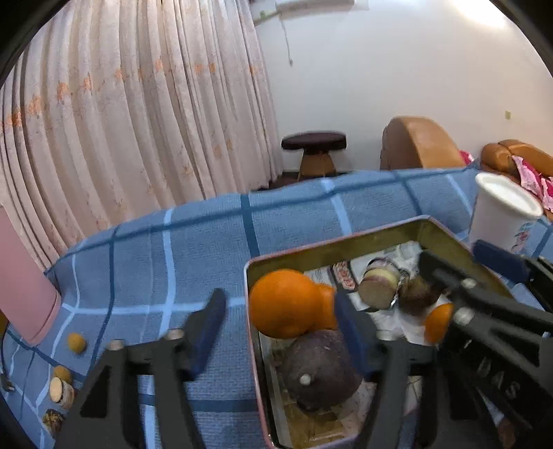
Does the orange at column 287, row 307 fall at a range of less than 20 cm from the camera? Return JSON.
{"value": true}
Range to pixel column 432, row 211? Measure in centimetres. Round it. Return JSON.
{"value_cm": 22}
How far from the camera would you say pixel column 262, row 410 is? Measure in centimetres. Round it. Return JSON.
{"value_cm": 8}
Does pixel column 443, row 191 lie beyond 40 cm of the camera? Return JSON.
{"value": false}
Tell me the distance from the viewpoint to pixel column 326, row 150. Measure in centimetres. Round it. Return JSON.
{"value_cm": 177}
